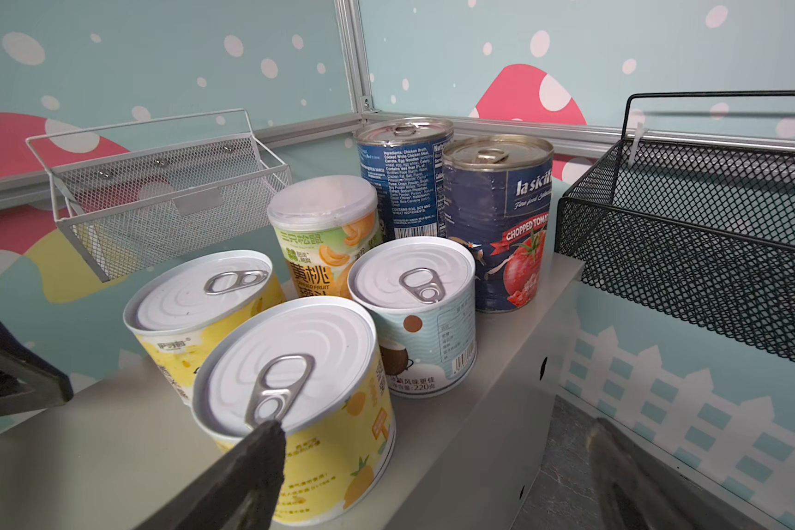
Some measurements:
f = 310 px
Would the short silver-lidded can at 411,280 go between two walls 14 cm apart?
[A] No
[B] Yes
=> B
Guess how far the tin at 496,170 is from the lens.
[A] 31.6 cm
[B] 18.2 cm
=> B
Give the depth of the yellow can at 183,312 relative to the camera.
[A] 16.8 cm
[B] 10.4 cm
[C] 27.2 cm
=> A
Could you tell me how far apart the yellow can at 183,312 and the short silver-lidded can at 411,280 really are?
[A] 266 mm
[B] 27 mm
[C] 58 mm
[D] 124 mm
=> D
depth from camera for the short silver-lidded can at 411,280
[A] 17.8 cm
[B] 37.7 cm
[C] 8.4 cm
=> A
